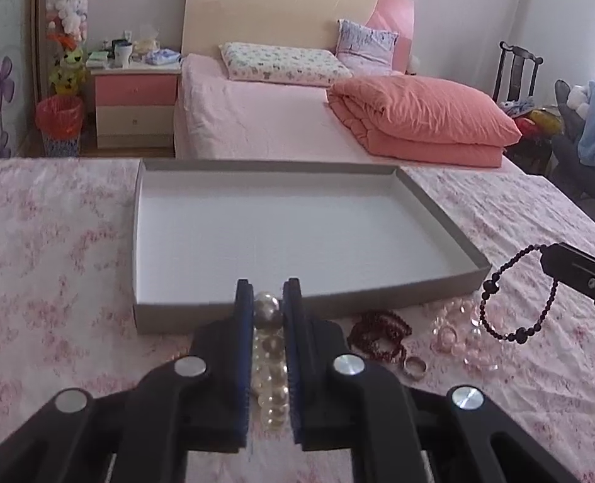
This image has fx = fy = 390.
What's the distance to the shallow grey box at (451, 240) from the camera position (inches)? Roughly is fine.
Approx. 16 in.
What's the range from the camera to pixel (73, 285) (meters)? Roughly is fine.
Approx. 0.28 m.
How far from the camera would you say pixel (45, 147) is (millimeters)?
Approx. 1662 mm.
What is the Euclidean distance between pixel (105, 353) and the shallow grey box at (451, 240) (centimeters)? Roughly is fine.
Approx. 36 cm.
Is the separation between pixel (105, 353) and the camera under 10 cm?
Nope.
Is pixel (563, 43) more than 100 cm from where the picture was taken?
Yep.
